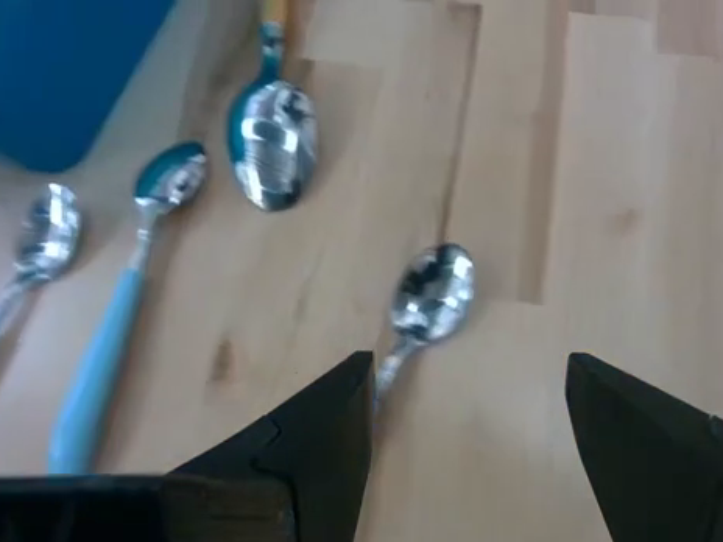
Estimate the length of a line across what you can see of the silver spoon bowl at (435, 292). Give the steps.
Real span ≈ 6.3 cm
Edges: (392, 387), (457, 244)
Apparent span = √((457 - 392)² + (387 - 244)²) = 157 px
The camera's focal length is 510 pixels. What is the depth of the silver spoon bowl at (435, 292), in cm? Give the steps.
Distance = focal length · real span / apparent span = 510 · 6.3 / 157 = 20.5 cm
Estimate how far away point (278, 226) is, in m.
0.23
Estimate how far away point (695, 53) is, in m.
0.24
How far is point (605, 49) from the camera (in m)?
0.25
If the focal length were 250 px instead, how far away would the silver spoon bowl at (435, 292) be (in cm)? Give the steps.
Distance = focal length · real span / apparent span = 250 · 6.3 / 157 = 10.0 cm
